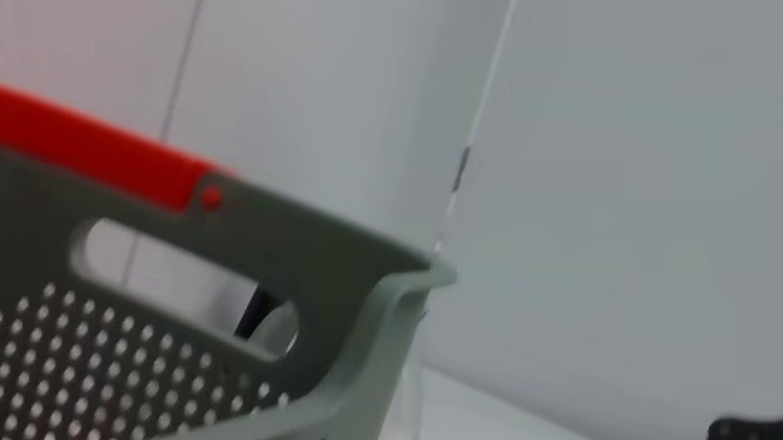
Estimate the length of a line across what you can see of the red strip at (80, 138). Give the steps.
True span ≈ 2.4 cm
Opposite edges: (69, 170), (88, 116)
Span in pixels = √((88 − 69)² + (170 − 116)²) = 57 px
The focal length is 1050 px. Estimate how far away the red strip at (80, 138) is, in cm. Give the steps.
Distance from the camera = focal length × true span ÷ span in pixels = 1050 × 2.4 ÷ 57 = 44.2 cm
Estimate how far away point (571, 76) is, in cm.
88.6
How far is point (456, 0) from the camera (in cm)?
85.9
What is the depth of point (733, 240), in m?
0.850
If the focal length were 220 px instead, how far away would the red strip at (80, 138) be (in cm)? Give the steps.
Distance from the camera = focal length × true span ÷ span in pixels = 220 × 2.4 ÷ 57 = 9.3 cm
